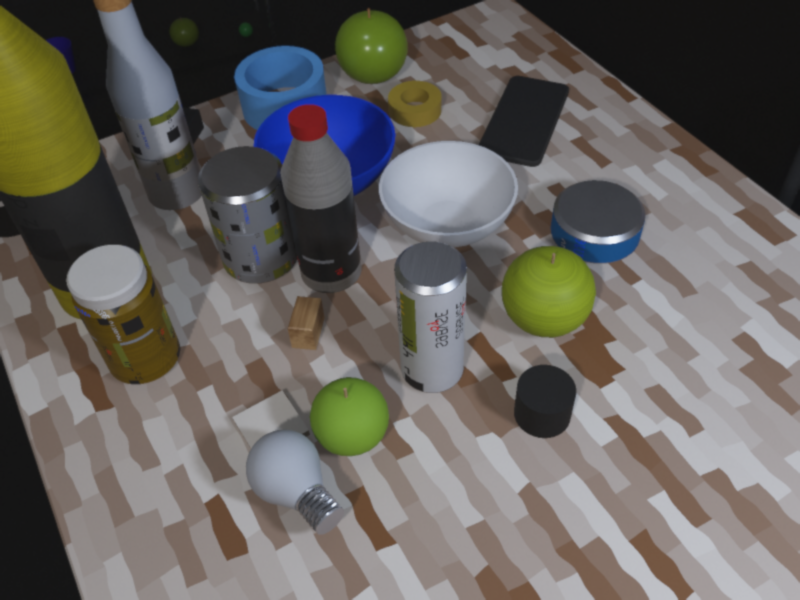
the surface at (452,303) camera depth:
0.597 m
the tile @ (269,419) camera distance:
0.665 m
the bowl @ (448,192)/the bottle @ (320,203) farther from lens:
The bowl
farther of the surface at (296,197) and the surface at (8,55):
The surface at (296,197)
